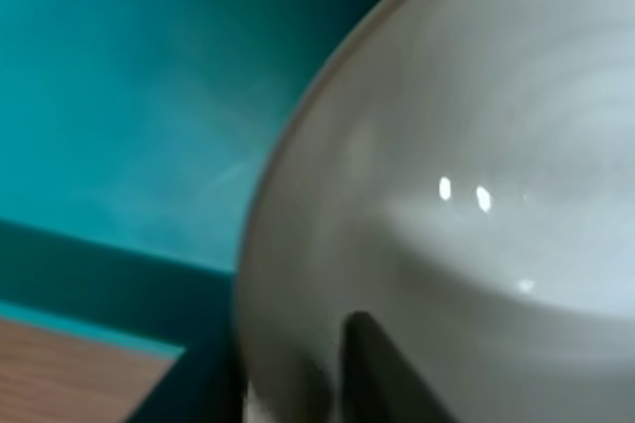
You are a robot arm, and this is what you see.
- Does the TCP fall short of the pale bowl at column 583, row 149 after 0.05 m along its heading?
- No.
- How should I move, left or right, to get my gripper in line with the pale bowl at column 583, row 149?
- Right.
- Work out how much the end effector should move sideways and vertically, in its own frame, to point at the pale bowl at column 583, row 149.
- 0.053 m right and 0.024 m up.
